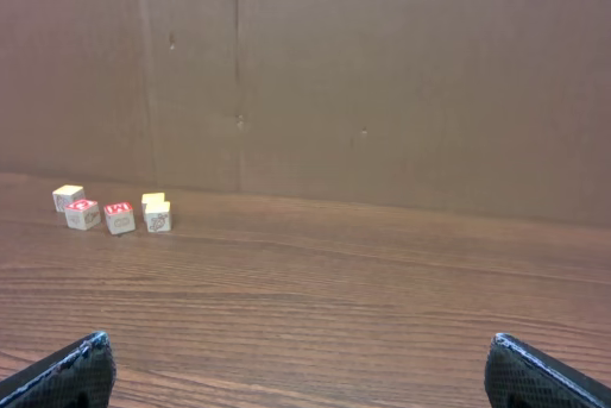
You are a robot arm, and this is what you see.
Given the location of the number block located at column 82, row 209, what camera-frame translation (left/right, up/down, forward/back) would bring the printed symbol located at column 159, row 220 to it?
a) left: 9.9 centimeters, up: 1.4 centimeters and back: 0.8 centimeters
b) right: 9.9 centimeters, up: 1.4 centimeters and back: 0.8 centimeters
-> a)
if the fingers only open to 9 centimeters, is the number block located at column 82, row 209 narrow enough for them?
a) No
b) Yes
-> b)
